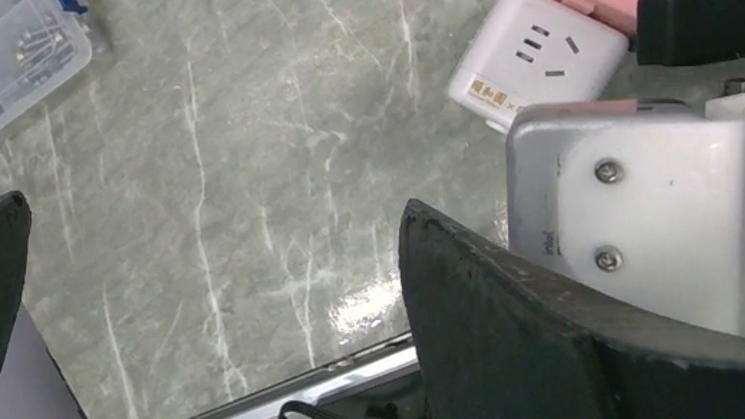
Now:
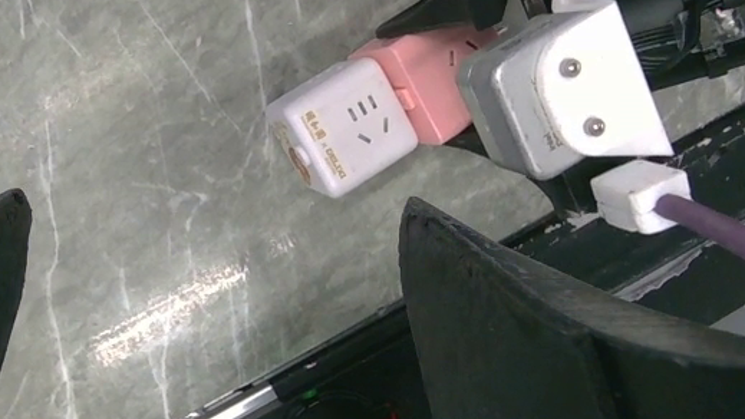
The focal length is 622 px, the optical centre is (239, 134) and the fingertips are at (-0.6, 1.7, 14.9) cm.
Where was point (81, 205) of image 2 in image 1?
[223, 144]
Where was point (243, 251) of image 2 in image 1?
[386, 195]
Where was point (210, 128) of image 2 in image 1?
[347, 63]
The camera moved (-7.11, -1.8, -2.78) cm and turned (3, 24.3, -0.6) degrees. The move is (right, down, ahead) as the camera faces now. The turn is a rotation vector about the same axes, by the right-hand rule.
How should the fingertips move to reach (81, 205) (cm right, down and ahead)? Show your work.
In image 1: (223, 144)
Lens distortion: small
With the camera's turn undone = (223, 144) rotated by (-3, -24.3, 0.6) degrees = (-62, 178)
Parallax in x = -62 - 81 = -143 px
Pixels from centre = -62 - 239 = -301 px
Depth = (focal length · move right - pixels from centre · move ahead) / parallax = (622 · (-7.11) - (-301) · (-2.78)) / (-143) = (-4422.42 - 836.78) / (-143) = -5259.2 / (-143) = 36.8 cm
Right of the camera = (x - centre x) · depth / focal length = (81 - 239) · 36.8 / 622 = -9.3 cm
Down from the camera = (y - centre y) · depth / focal length = (205 - 134) · 36.8 / 622 = 4.2 cm
From the fingertips = (right, down, depth) - fingertips = (-9.3, 4.2, 36.8) - (-0.6, 1.7, 14.9) = (-8.7, 2.5, 21.9) cm
If I closed now, would that point be between the fingertips? no
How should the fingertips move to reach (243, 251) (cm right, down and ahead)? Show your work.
In image 1: (386, 195)
Lens distortion: small
With the camera's turn undone = (386, 195) rotated by (-3, -24.3, 0.6) degrees = (117, 228)
Parallax in x = 117 - 243 = -126 px
Pixels from centre = 117 - 239 = -122 px
Depth = (focal length · move right - pixels from centre · move ahead) / parallax = (622 · (-7.11) - (-122) · (-2.78)) / (-126) = (-4422.42 - 339.16) / (-126) = -4761.58 / (-126) = 37.8 cm
Right of the camera = (x - centre x) · depth / focal length = (243 - 239) · 37.8 / 622 = 0.2 cm
Down from the camera = (y - centre y) · depth / focal length = (251 - 134) · 37.8 / 622 = 7.1 cm
From the fingertips = (right, down, depth) - fingertips = (0.2, 7.1, 37.8) - (-0.6, 1.7, 14.9) = (0.8, 5.4, 22.9) cm
If I closed now, would that point be between the fingertips? no
